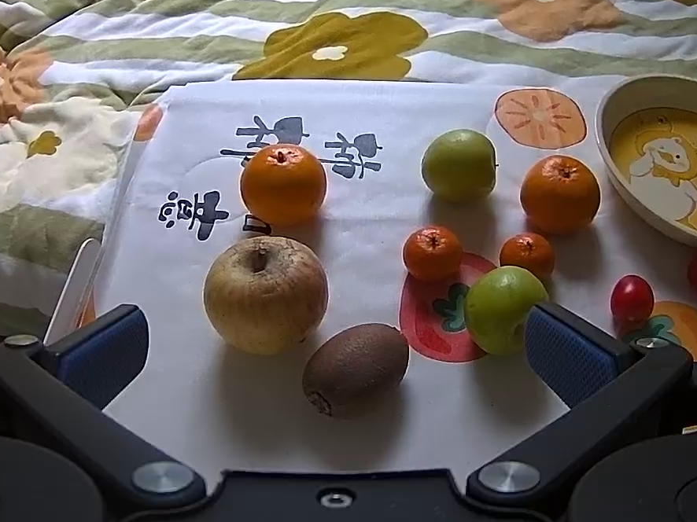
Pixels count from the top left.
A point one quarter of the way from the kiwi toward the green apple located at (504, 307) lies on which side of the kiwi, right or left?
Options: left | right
right
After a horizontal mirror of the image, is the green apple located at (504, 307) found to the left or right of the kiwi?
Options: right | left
left
